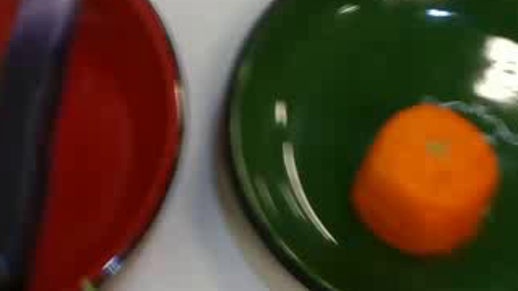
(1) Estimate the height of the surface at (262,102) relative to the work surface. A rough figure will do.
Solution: 2 centimetres
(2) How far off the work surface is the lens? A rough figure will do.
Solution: 45 centimetres
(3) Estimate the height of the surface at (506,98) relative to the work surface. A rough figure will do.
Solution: 0 centimetres
